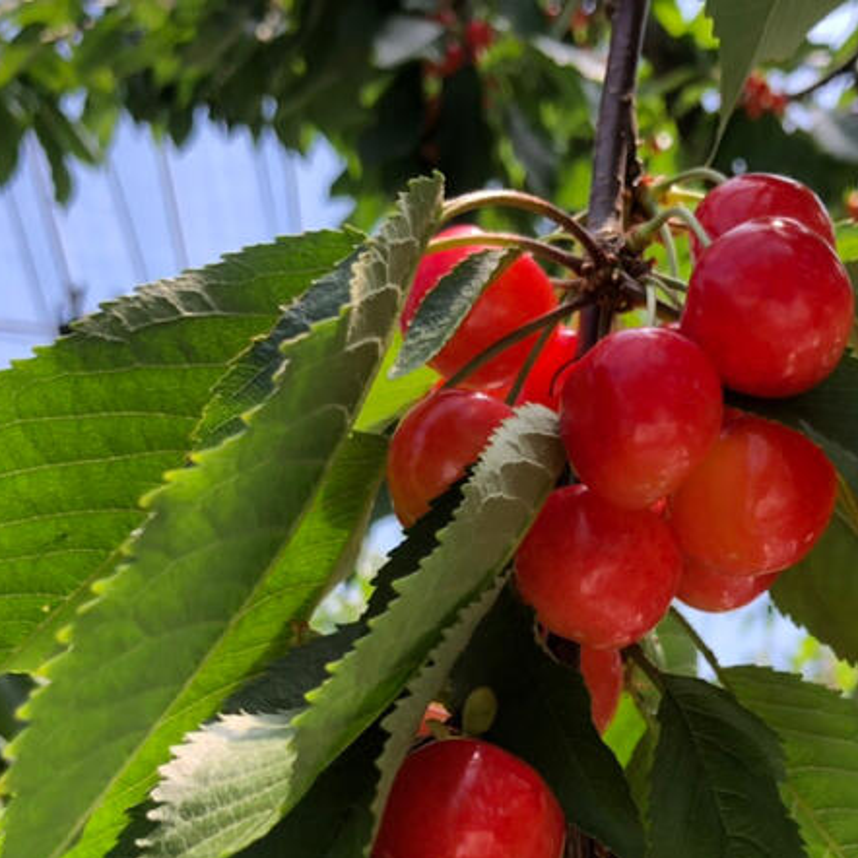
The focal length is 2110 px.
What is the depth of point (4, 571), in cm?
29.1
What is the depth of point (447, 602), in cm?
24.5
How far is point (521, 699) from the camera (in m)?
0.284
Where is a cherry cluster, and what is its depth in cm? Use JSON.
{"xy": [598, 571], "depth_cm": 27.6}
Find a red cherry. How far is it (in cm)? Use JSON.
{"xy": [468, 837], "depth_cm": 25.8}
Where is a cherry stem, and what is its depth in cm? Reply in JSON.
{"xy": [525, 206], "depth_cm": 31.2}
